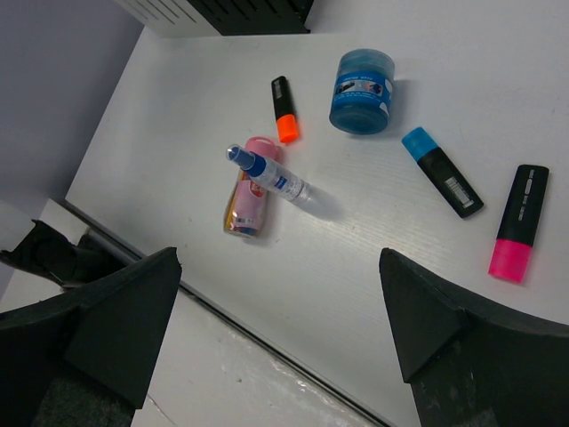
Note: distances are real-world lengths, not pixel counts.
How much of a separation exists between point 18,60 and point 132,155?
11.07 inches

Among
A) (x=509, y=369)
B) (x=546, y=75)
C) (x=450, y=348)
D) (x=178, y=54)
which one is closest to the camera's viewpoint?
(x=509, y=369)

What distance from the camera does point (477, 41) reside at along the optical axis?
1.220 feet

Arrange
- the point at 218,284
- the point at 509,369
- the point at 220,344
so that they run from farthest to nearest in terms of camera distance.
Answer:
the point at 218,284 → the point at 220,344 → the point at 509,369

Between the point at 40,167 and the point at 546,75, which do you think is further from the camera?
the point at 40,167

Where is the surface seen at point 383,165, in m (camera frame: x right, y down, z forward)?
(0.102, -0.051, 0.390)

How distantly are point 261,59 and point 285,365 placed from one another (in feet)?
1.428

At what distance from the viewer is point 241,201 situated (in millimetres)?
428

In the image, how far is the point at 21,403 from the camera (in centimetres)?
6.7

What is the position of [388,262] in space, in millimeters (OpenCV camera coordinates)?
(38, 20, 137)

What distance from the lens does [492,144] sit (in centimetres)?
33.7

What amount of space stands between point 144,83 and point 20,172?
0.311 m

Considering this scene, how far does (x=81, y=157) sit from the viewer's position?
0.778 metres

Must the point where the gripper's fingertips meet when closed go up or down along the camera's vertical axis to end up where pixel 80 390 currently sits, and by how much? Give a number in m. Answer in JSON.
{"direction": "down", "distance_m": 0.023}

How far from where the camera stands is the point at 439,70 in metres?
0.385

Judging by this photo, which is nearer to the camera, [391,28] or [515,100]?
[515,100]

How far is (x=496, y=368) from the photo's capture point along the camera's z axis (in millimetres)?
63

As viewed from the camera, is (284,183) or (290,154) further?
(290,154)

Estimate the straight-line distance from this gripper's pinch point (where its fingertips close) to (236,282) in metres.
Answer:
0.318

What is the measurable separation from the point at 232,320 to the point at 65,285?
278 millimetres

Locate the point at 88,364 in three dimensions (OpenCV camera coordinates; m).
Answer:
(-0.050, 0.037, 0.084)

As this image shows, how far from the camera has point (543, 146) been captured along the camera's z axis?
12.38 inches

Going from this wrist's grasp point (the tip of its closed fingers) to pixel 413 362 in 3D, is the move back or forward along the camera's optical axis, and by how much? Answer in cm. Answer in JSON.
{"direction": "back", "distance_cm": 4.3}

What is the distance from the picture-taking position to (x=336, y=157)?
0.424 m

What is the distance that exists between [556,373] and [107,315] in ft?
0.321

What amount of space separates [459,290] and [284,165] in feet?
1.242

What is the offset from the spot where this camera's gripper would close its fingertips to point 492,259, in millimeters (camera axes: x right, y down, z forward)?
(182, 23, 155)
